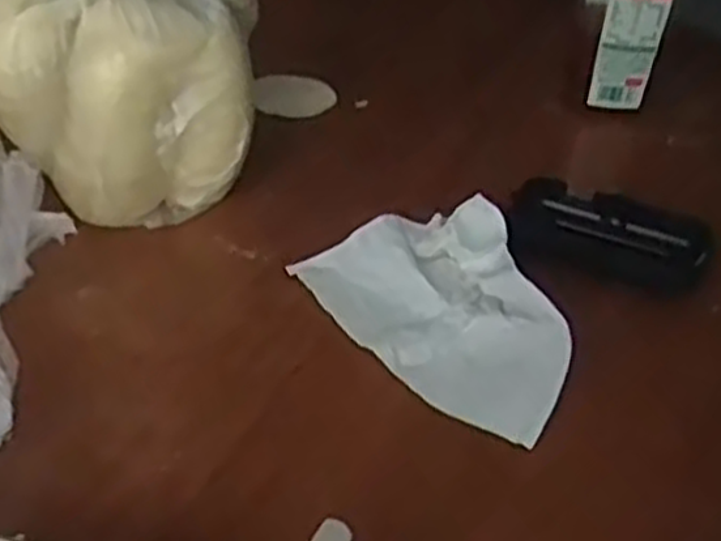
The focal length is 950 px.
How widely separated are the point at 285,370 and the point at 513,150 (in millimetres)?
316

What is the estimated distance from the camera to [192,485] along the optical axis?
39.6 cm

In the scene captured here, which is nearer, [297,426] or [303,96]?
[297,426]

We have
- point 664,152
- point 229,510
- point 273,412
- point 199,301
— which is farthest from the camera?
point 664,152

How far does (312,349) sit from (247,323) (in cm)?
3.7

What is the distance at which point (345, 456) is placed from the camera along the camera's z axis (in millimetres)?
398

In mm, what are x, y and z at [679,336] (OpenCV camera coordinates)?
(156, 32, 454)

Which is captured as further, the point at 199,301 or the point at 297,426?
the point at 199,301

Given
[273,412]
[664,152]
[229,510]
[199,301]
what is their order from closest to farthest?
[229,510]
[273,412]
[199,301]
[664,152]

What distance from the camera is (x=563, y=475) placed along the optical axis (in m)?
0.40

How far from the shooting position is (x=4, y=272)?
40.5 cm

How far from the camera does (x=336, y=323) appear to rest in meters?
0.47

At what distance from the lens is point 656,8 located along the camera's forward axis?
0.61 metres

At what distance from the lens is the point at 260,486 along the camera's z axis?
0.39m

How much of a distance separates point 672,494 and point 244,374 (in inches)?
7.83

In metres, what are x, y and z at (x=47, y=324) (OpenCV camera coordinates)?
(-0.146, 0.026, 0.461)

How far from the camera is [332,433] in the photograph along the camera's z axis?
40.9 centimetres

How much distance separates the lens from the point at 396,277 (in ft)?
1.62

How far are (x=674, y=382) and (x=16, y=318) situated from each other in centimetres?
31.1

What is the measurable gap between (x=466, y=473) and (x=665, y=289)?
0.17 m

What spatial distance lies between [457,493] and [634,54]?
1.240 feet

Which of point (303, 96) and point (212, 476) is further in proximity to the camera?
point (303, 96)

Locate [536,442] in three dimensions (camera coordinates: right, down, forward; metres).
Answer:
(0.077, 0.076, 0.411)
